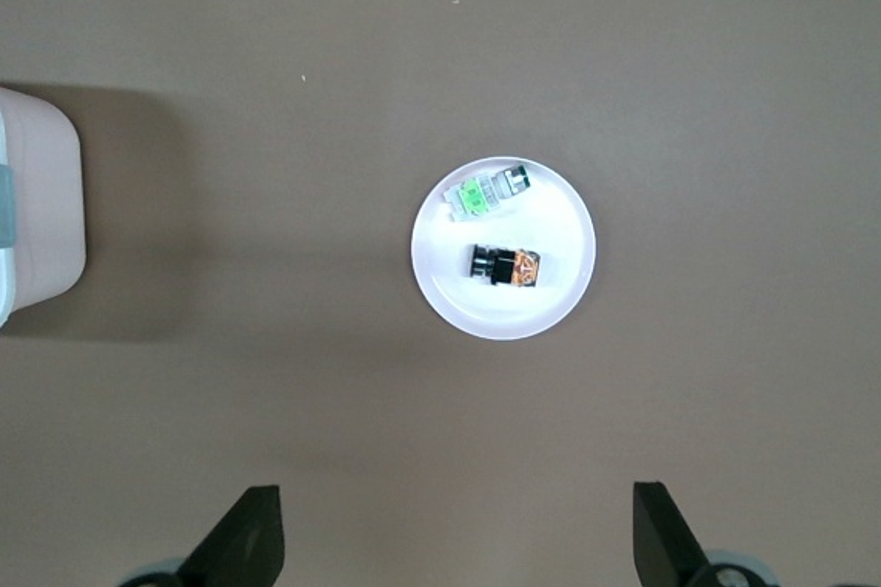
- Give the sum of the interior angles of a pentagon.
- 540 degrees
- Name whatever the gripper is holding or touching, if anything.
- nothing
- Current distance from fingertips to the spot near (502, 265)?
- Something like 0.433m.
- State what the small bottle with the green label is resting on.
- a round white plate
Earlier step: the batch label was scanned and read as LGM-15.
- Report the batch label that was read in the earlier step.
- The batch label was read as LGM-15.
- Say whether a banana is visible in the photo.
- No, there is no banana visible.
